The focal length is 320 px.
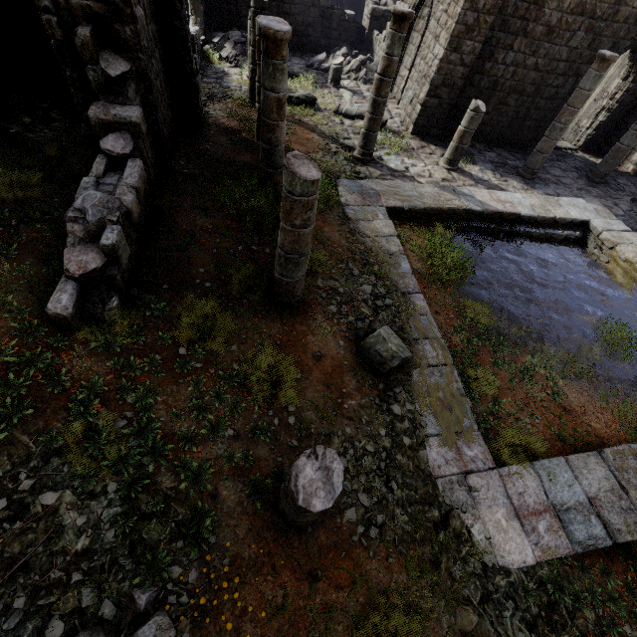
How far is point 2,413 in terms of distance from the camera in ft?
10.8

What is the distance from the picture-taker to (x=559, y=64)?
12.4 meters

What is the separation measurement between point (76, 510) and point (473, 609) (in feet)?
15.7

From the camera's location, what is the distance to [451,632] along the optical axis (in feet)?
12.2

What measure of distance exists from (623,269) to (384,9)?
18.0 metres

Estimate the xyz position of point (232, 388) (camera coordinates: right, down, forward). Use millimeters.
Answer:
(-1230, 1003, 4551)

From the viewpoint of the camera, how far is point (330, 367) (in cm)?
545

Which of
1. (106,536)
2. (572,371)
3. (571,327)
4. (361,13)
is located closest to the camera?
(106,536)

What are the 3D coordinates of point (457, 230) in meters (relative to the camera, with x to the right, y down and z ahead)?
(4.32, -2.74, 9.91)

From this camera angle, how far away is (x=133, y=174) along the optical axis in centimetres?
511

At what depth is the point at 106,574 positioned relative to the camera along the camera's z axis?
310cm

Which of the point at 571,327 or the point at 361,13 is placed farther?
the point at 361,13

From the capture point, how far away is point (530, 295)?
8.79 meters

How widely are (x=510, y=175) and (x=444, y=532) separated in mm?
13304

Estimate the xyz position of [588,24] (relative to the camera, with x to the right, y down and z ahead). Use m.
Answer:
(9.75, -10.61, 11.49)

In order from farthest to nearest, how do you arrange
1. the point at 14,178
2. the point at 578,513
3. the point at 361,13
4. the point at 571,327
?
1. the point at 361,13
2. the point at 571,327
3. the point at 14,178
4. the point at 578,513

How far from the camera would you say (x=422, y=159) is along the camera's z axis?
12.2 meters

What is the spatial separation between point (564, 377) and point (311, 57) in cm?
2040

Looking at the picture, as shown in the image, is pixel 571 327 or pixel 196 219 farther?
pixel 571 327

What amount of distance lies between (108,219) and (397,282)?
5766mm

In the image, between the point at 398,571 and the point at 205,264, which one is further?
the point at 205,264

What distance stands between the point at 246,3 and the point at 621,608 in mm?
24955

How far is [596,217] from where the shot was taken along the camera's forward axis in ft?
35.7
